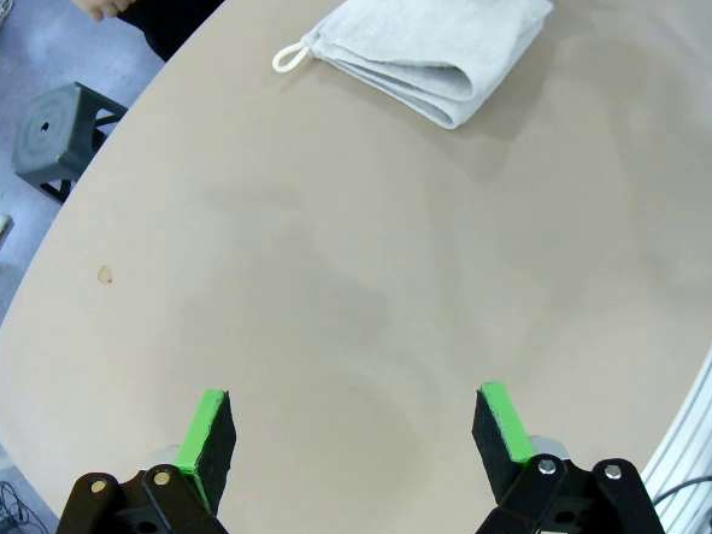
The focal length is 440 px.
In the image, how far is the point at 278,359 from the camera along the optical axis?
13.24 inches

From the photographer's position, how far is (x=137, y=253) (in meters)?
0.36

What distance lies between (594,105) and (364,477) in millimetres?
382

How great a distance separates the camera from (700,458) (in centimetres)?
39.6

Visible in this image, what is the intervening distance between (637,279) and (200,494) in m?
0.36

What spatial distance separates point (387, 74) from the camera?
36.3 cm

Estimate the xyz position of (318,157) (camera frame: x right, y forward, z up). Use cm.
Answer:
(-3.1, 36.0, 9.2)

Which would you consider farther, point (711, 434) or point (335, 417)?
point (711, 434)

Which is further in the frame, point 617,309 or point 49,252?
point 49,252

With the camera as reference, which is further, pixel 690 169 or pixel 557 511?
pixel 690 169

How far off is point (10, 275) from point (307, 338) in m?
1.66

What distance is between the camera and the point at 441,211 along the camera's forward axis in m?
0.34

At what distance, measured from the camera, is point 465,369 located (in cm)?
32.1

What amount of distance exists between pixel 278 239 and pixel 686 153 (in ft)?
1.29

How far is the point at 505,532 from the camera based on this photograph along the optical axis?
2.80 inches

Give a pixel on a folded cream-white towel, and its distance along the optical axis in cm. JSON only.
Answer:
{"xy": [423, 41], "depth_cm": 35.6}

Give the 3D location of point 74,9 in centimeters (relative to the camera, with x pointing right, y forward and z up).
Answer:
(-135.9, 153.3, 125.5)

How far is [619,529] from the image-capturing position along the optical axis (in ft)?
0.23
